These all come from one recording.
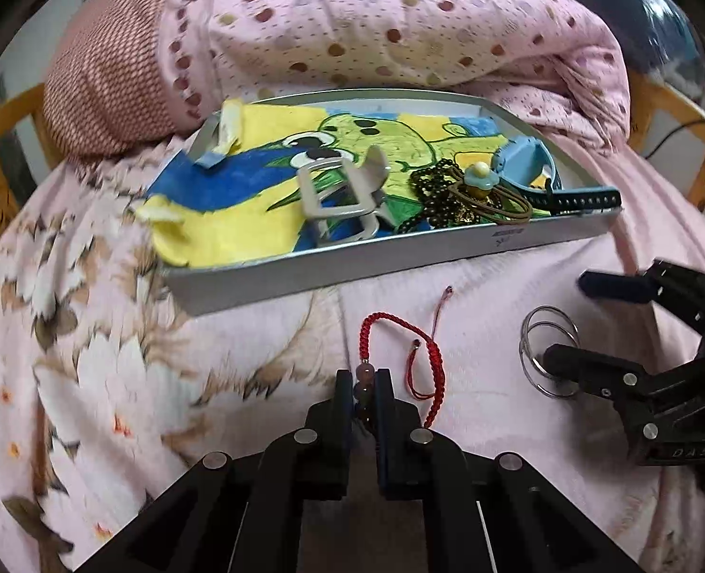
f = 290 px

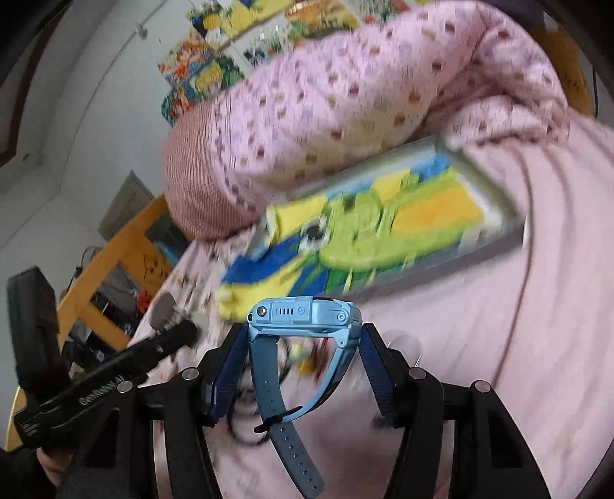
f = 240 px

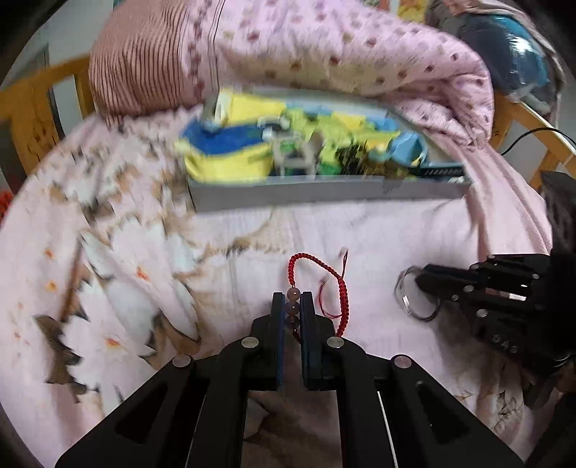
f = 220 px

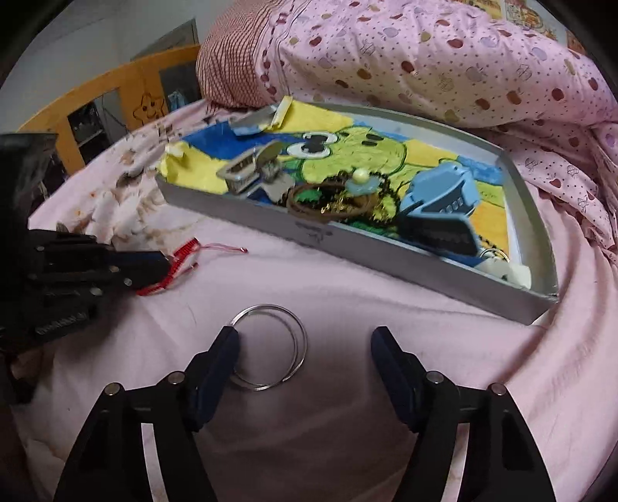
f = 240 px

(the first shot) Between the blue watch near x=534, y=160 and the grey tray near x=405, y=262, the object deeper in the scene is the blue watch.
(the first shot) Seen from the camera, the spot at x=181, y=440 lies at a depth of 92 mm.
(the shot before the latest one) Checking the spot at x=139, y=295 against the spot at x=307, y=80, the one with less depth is the spot at x=139, y=295.
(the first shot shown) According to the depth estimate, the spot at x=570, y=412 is 103 mm from the camera.
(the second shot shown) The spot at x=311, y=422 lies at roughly 160 mm from the camera.
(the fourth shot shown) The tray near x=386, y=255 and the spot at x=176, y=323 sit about 128 mm from each other.
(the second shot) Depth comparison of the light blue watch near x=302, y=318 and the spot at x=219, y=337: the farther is the spot at x=219, y=337.
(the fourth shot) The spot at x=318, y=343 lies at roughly 115 mm from the camera.
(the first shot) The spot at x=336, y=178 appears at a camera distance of 213 mm.
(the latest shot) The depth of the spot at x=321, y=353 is 111 mm.
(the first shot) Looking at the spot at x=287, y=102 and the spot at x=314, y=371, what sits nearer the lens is the spot at x=314, y=371.
